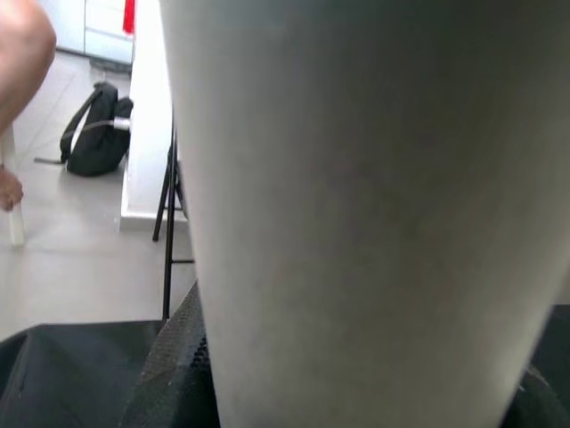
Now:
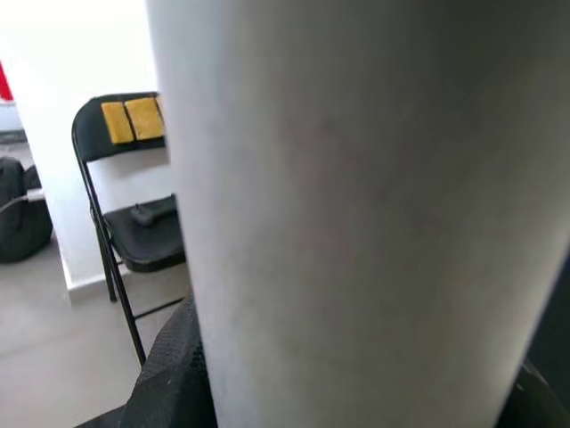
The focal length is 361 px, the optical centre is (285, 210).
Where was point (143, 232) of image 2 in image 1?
hidden
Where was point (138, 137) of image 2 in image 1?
hidden
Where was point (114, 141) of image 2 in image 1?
hidden
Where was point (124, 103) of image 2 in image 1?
hidden
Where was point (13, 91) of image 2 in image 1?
[140, 25]
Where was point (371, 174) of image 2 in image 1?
out of view
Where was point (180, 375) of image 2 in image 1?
on the gripper
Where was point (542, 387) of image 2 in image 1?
on the gripper
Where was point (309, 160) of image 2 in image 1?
out of view
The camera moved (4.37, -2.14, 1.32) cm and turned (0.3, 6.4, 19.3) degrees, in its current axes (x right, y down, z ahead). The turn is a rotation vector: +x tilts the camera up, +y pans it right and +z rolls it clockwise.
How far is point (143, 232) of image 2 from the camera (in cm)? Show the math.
Same point in image 1: hidden, so can't triangulate
Depth by eye: about 93.2 cm
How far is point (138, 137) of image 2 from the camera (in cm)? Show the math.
Same point in image 1: hidden, so can't triangulate
Depth by eye: about 99.8 cm
